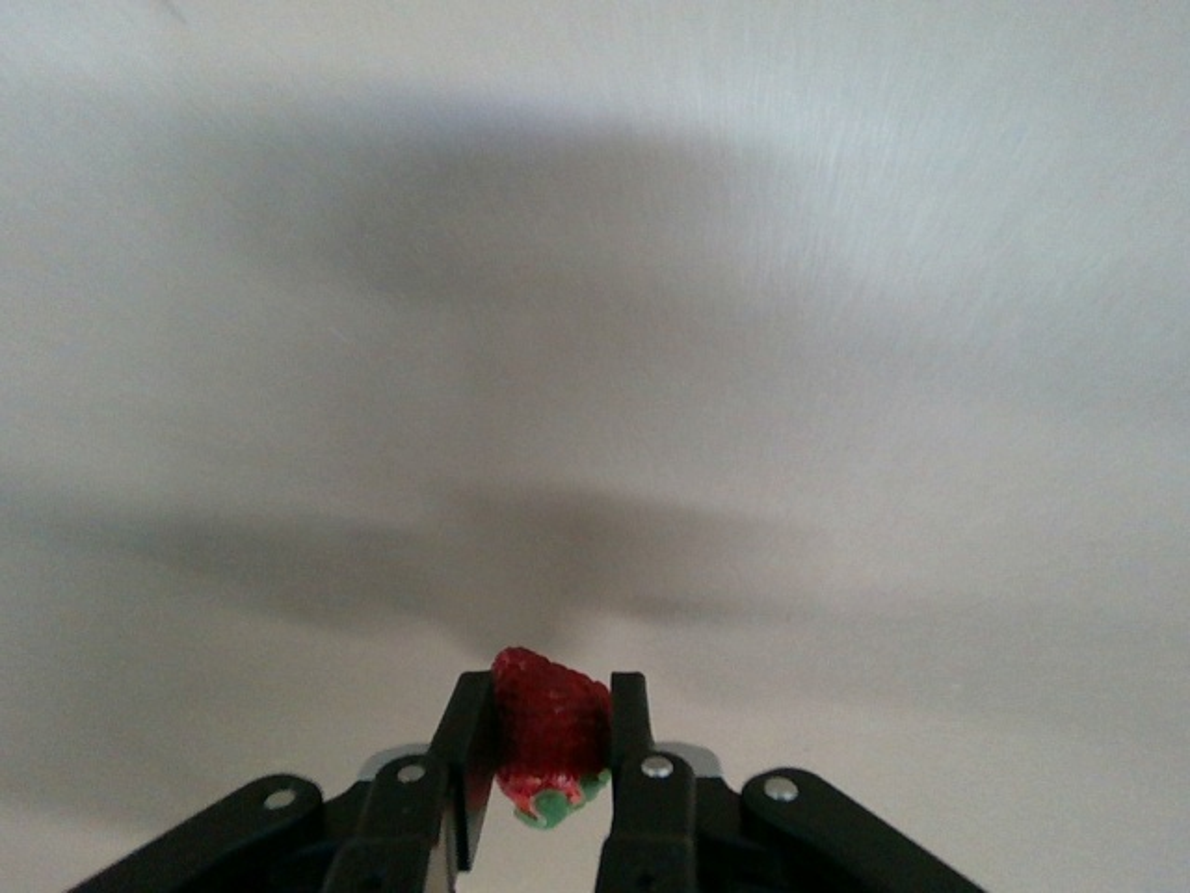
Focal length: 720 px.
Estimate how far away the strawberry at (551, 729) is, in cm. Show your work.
Physical size ≈ 3.4 cm
Edges: (551, 661), (551, 826)
Size in pixels = 826 − 661 = 165 px
Distance from the camera = focal length × physical size / size in pixels = 720 × 3.4 / 165 = 14.8 cm
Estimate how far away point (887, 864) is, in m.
0.092
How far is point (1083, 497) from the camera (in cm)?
18.7
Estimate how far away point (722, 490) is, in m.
0.194
